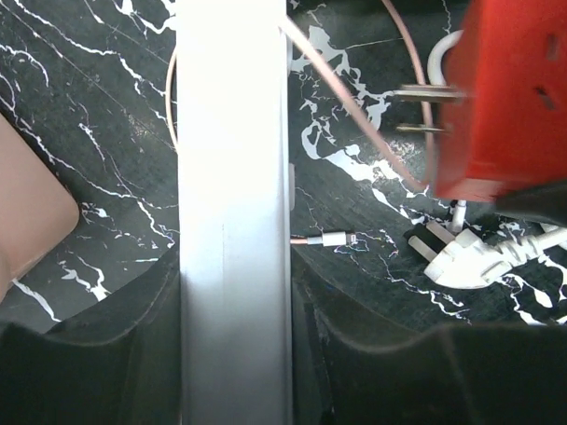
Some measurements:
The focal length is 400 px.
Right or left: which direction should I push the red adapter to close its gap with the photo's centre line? Left
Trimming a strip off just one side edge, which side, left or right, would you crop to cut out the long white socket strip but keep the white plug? Left
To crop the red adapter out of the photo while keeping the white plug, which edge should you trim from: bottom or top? Top
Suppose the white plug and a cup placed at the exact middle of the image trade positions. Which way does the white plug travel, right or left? Left
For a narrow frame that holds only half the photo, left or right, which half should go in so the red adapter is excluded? Left
